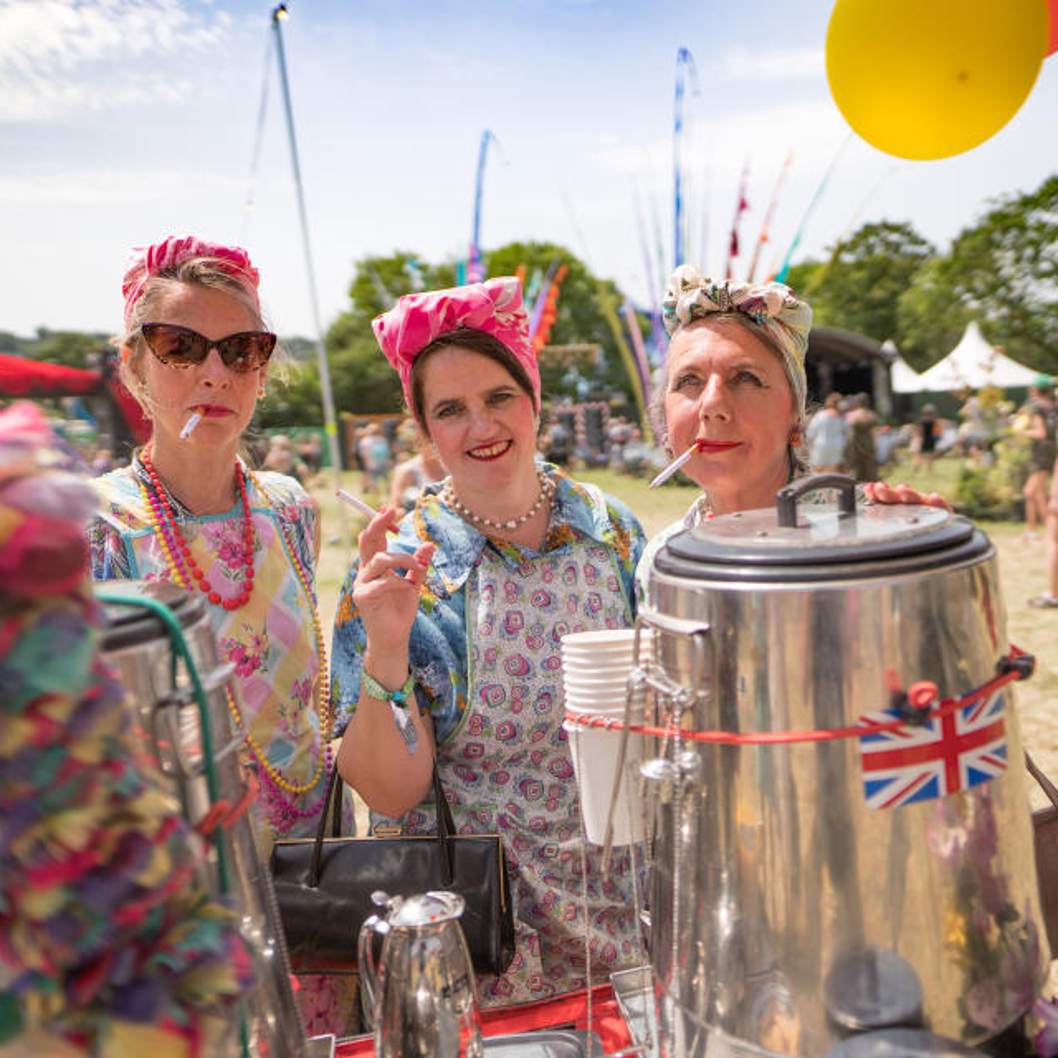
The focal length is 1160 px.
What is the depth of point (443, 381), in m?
1.330
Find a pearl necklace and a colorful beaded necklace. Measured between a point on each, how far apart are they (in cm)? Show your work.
Pearl necklace: at (511, 521), depth ≈ 135.4 cm
Colorful beaded necklace: at (195, 577), depth ≈ 139.5 cm
Difference across the image ≈ 39.1 cm
Depth difference = 139.5 - 135.4 = 4.1 cm
Distance = √(difference across the image² + depth difference²) = √(39.1² + 4.1²) = 39.3 cm
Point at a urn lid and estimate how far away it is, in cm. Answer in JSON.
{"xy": [822, 538], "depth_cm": 85.8}
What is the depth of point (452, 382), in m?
1.327
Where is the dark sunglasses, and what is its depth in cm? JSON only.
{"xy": [200, 347], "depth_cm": 142.2}
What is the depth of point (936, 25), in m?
0.974
